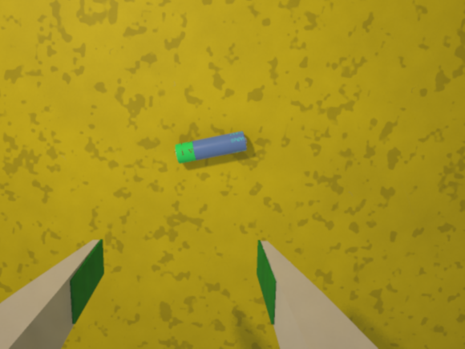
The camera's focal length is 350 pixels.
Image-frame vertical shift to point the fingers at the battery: up
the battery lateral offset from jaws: 15 mm right
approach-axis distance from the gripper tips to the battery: 99 mm
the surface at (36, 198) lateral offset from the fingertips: 119 mm left
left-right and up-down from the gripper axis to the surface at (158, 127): 24 mm left, then 47 mm up
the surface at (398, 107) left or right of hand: right
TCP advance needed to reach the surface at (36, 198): 117 mm
